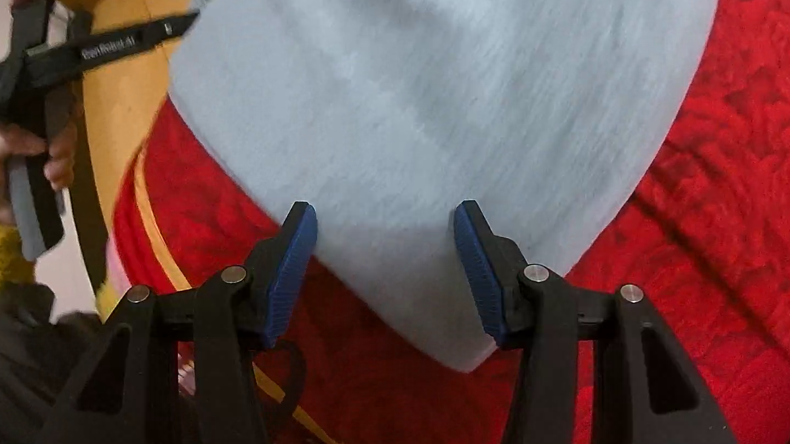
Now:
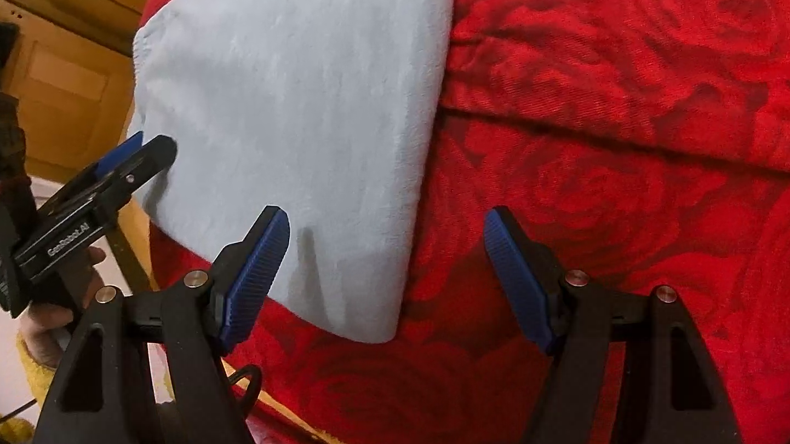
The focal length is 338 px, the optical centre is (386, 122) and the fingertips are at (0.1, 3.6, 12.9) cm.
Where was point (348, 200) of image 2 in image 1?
[532, 219]
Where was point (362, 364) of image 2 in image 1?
[420, 385]
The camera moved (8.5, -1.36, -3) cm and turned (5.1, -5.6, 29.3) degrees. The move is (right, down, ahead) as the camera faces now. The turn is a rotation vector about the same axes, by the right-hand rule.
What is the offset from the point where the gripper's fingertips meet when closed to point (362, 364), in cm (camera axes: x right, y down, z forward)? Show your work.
Same point in image 1: (420, 385)
Lens distortion: too large to triangulate
Depth by eye ≈ 11.5 cm
Right of the camera ≈ -1.0 cm
Down from the camera ≈ 10.2 cm
From the fingertips = (right, down, depth) − fingertips = (-1.0, 10.2, 11.5) − (0.1, 3.6, 12.9) = (-1.1, 6.6, -1.4) cm
Would the fingertips close on that exact spot? no
